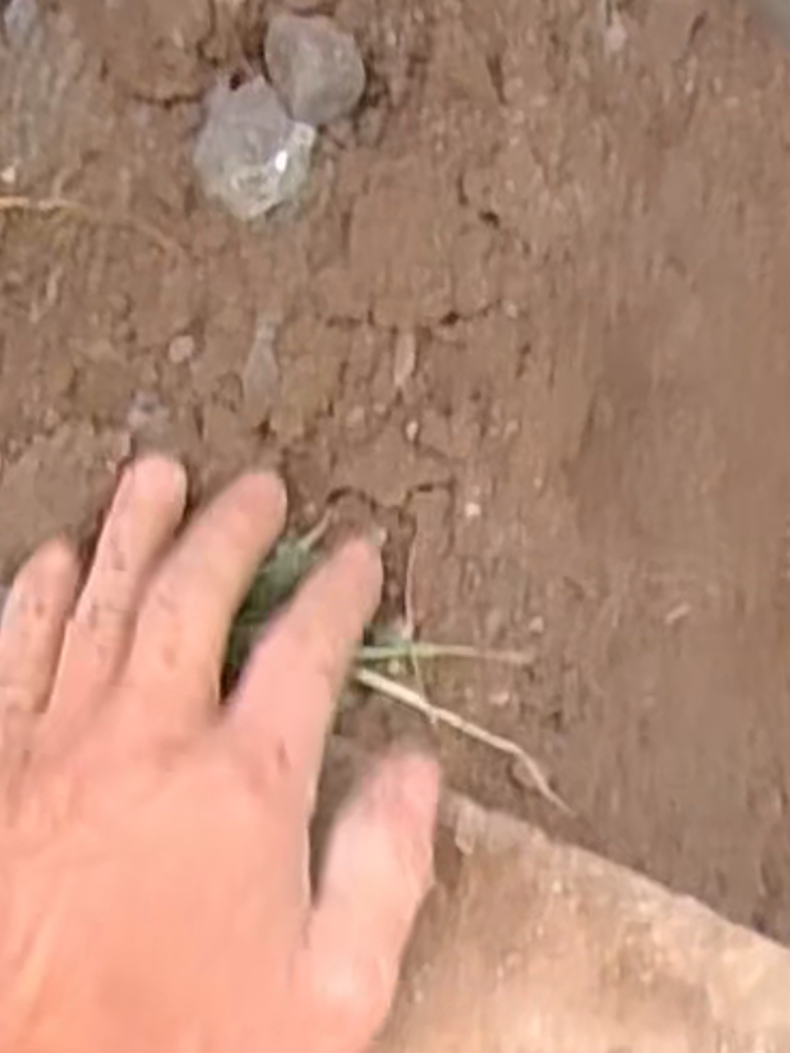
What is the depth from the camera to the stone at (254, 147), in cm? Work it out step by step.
Edges: (254, 77), (254, 220)
Real size parallel to the image plane ≈ 4.1 cm
Apparent size = 220 - 77 = 143 px
Focal length ≈ 1480 px
Distance from the camera = focal length · real size / apparent size = 1480 · 4.1 / 143 = 42.4 cm
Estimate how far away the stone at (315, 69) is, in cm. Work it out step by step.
Edges: (315, 15), (315, 126)
Real size parallel to the image plane ≈ 3.2 cm
Apparent size = 126 - 15 = 111 px
Distance from the camera = focal length · real size / apparent size = 1480 · 3.2 / 111 = 42.7 cm
